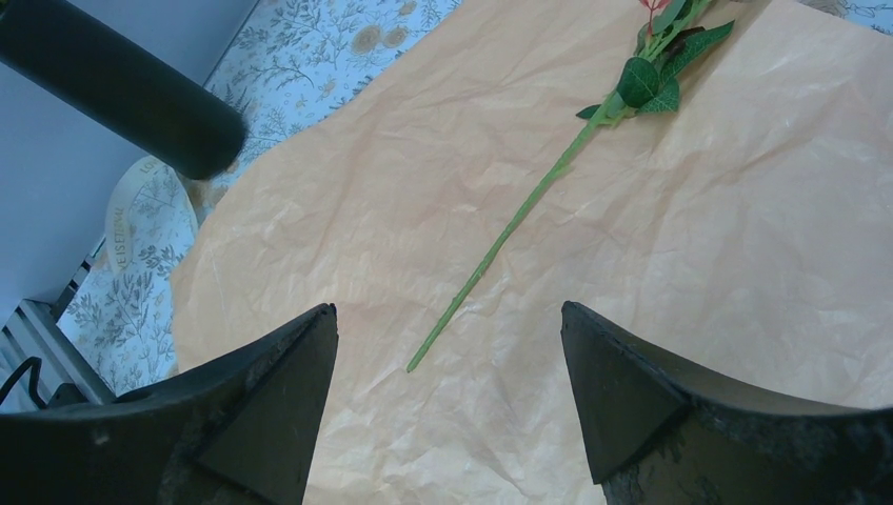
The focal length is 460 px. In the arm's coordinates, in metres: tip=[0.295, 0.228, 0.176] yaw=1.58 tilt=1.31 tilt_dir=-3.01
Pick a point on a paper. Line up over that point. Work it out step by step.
Paper: at (711, 228)
Where the gripper would land: (561, 382)
Gap right in the image: about 0.100 m
Gap up in the image: about 0.077 m
Image right, in the arm's axes = (cos(yaw), sin(yaw)) = (cos(1.58), sin(1.58)) = (-0.009, 1.000)
Image up, in the arm's axes = (-sin(yaw), cos(yaw)) = (-1.000, -0.009)
Move = gap right * image right + gap up * image up = 0.100 * (-0.009, 1.000) + 0.077 * (-1.000, -0.009) = (-0.078, 0.099) m
Target = tip + move = (0.295, 0.228) + (-0.078, 0.099) = (0.217, 0.327) m
Length of the move = sqrt((-0.078)^2 + 0.099^2) = 0.126 m
Already lined up (within 0.02 m)? 0.126 >= 0.02, so no
